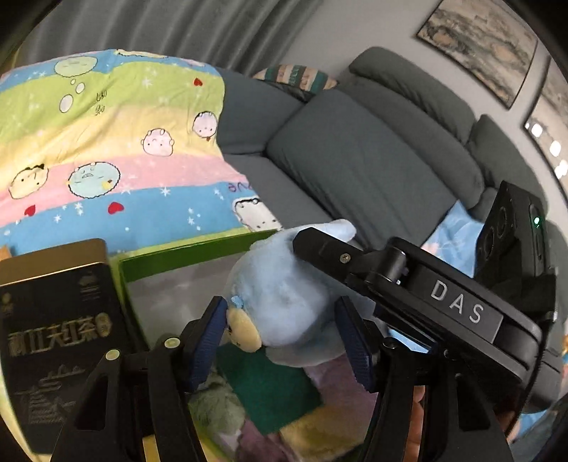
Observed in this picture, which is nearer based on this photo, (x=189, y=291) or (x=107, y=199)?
(x=189, y=291)

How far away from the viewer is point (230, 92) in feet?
1.602

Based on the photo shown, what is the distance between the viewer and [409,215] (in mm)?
521

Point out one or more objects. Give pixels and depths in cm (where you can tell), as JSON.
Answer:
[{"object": "dark tea tin", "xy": [60, 341]}, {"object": "pale blue plush toy", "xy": [284, 302], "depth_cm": 10.8}, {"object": "dark green cloth", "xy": [269, 387], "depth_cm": 14.8}, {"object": "green-rimmed box", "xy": [191, 254], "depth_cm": 21.0}, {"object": "striped cartoon-print blanket", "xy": [106, 141], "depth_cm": 28.5}, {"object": "grey sofa", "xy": [373, 164], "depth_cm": 55.7}]

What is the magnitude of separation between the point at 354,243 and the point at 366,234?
0.043 m

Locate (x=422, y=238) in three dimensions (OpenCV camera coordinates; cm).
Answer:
(38.1, -1.5, 50.4)

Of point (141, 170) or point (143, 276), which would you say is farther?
point (141, 170)

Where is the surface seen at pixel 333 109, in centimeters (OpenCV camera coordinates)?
(16.8, -43.3, 59.7)

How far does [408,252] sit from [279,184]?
0.551m

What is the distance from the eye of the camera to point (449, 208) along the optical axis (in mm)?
499

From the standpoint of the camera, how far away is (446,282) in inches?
2.11

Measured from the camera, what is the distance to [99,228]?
0.698 ft

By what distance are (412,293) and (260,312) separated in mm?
75

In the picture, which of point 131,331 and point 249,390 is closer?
point 131,331

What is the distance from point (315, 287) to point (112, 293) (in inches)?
5.20

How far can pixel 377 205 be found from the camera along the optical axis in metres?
0.542

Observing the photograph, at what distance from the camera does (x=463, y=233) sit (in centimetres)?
47.2

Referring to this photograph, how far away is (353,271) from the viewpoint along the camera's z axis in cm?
8.6
